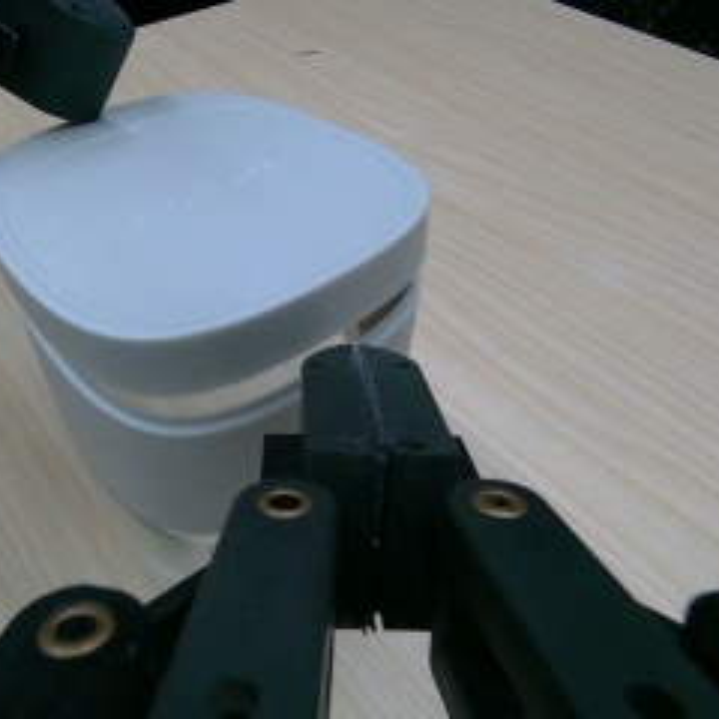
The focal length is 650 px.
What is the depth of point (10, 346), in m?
0.256
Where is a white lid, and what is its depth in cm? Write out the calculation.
Position in the image: (205, 226)
Edges: (20, 297), (405, 164)
Span in pixels = sqrt((405 - 20)^2 + (297 - 164)^2) = 407 px
Real span: about 7.7 cm
Distance from the camera = focal length * real span / span in pixels = 650 * 7.7 / 407 = 12.3 cm
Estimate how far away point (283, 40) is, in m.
0.453
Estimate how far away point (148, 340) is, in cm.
10.0
